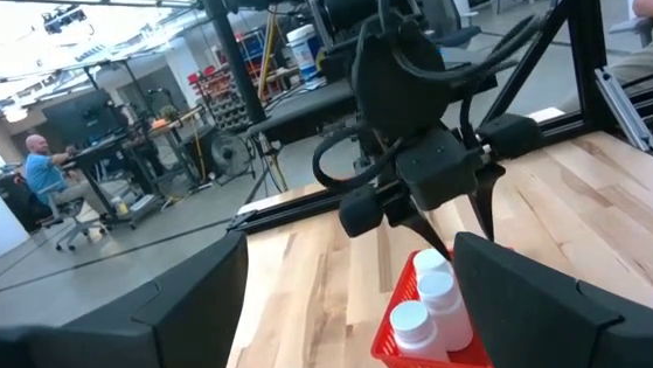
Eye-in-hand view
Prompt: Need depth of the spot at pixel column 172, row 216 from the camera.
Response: about 3645 millimetres

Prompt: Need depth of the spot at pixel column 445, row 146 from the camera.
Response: about 289 millimetres

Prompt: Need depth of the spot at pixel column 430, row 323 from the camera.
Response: about 342 millimetres

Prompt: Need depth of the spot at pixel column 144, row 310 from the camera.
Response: about 61 millimetres

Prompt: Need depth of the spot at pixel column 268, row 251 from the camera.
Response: about 709 millimetres

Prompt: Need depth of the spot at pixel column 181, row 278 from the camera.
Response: about 74 millimetres

